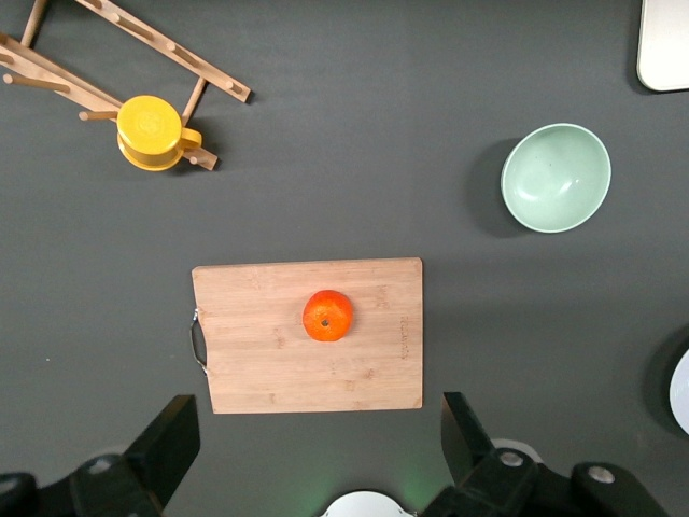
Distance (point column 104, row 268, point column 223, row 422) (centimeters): 30.4
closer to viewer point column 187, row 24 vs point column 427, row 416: point column 187, row 24
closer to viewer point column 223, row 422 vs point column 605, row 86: point column 605, row 86
